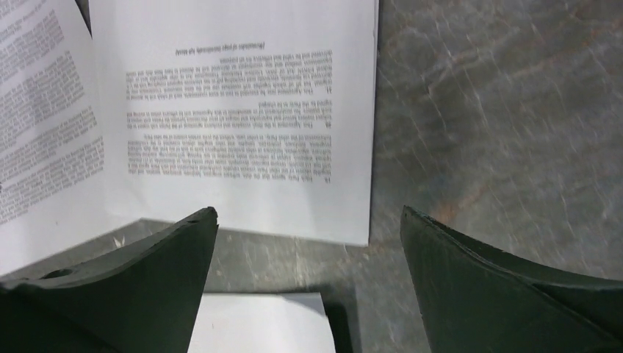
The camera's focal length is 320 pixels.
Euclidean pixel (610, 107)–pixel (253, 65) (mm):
201
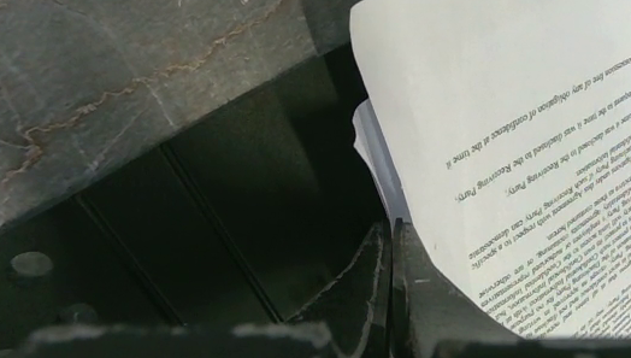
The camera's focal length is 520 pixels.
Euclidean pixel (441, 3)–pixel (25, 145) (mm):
106
